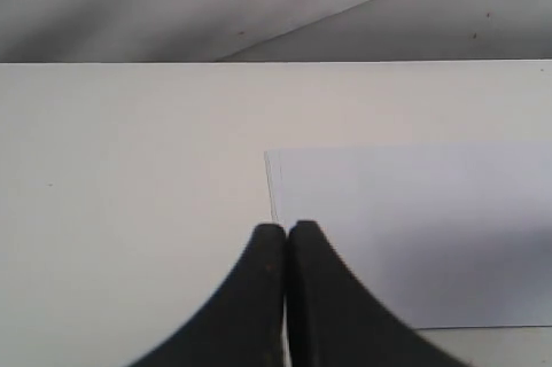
How far would my fingertips travel in a straight line to get to the paper at (488,234)? I need it in inches.

approximately 15.0 inches

